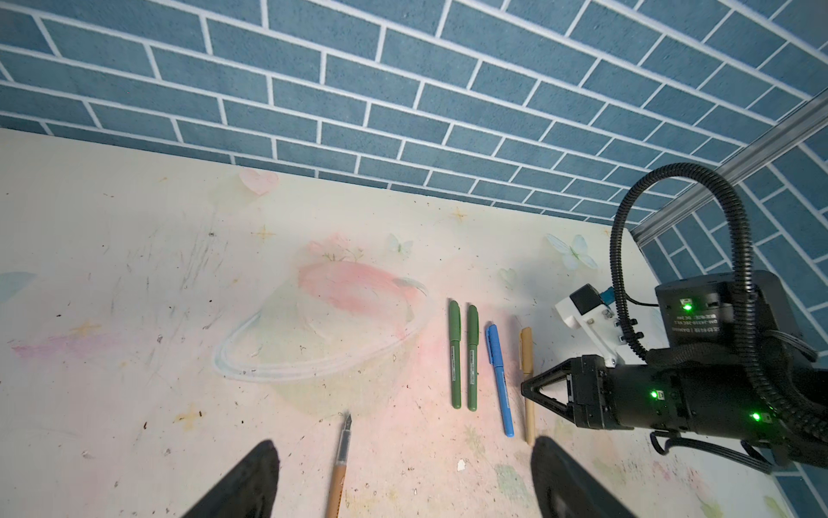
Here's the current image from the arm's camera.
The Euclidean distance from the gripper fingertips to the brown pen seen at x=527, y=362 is 37.1 cm.
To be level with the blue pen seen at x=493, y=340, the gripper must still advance 27.4 cm.
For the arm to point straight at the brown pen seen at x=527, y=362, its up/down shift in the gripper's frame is 19.2 cm down.
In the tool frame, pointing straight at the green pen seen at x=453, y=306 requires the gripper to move down.
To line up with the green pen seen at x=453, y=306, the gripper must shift right.
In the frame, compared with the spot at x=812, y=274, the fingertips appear lower.
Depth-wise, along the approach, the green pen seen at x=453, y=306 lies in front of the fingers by 30.1 cm.
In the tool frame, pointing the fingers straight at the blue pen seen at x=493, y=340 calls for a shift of 13.3 cm right and 16.8 cm down.
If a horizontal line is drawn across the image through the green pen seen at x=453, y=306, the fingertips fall below it.
